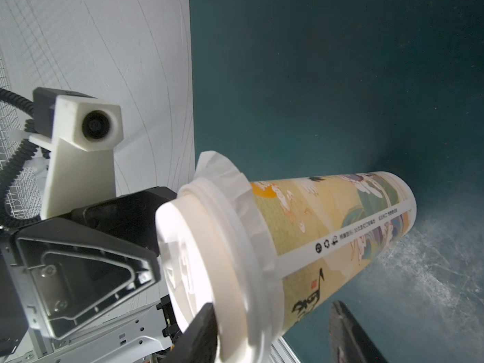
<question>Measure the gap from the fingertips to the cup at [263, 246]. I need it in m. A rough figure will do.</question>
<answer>About 0.03m from the cup at [263, 246].</answer>
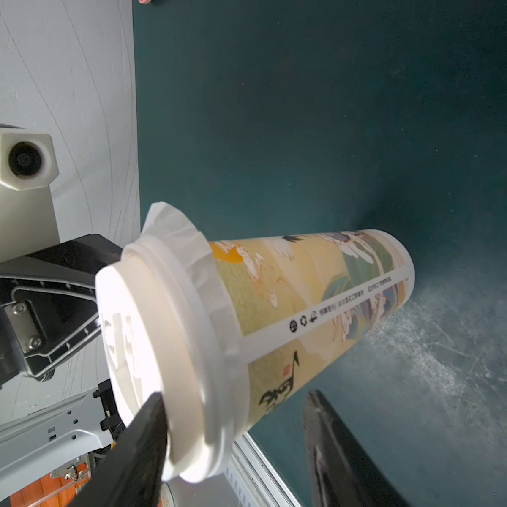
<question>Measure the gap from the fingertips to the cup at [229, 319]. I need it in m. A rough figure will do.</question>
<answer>About 0.03m from the cup at [229, 319].</answer>
